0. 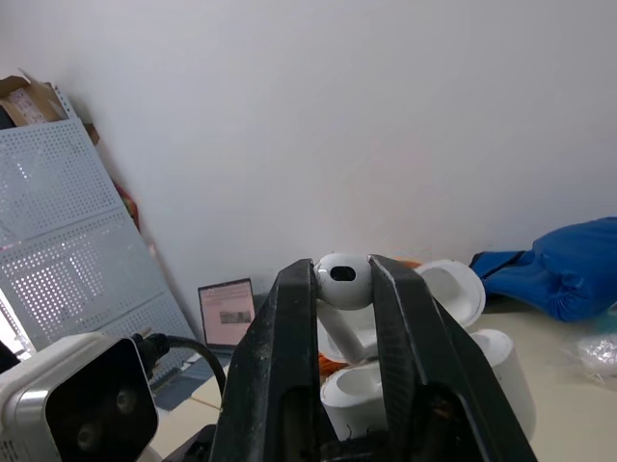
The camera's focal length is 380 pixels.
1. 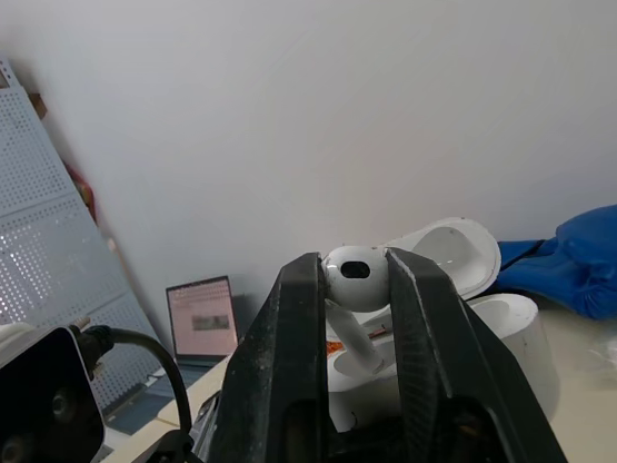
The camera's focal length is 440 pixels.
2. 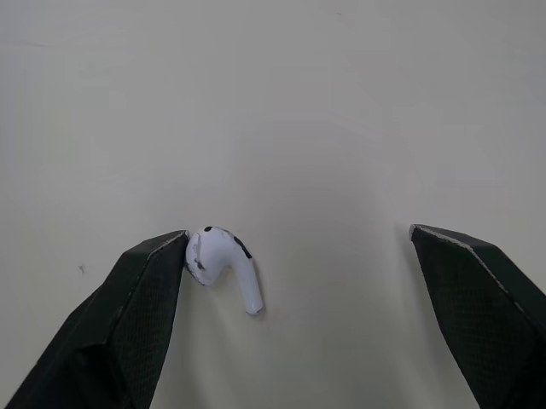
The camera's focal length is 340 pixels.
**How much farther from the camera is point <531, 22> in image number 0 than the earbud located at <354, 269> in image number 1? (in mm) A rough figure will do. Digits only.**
395

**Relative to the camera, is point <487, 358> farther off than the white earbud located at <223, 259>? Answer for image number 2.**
No

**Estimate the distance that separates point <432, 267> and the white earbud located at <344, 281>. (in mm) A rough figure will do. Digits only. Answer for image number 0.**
40

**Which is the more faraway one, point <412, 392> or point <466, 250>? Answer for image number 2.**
point <412, 392>

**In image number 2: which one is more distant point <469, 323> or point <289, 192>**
point <289, 192>

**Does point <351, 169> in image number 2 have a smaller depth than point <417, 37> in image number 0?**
Yes

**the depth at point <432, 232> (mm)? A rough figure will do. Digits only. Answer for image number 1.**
123

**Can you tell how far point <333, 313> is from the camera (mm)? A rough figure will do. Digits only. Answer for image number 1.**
99

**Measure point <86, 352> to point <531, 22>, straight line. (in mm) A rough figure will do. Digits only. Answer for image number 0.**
610

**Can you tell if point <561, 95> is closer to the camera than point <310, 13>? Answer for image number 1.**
Yes

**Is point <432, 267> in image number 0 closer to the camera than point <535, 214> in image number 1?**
Yes

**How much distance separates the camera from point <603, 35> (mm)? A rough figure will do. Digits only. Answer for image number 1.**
476

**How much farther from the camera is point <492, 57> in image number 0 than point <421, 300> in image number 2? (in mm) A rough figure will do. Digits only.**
418

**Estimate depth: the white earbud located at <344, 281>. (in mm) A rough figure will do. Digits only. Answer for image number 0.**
97

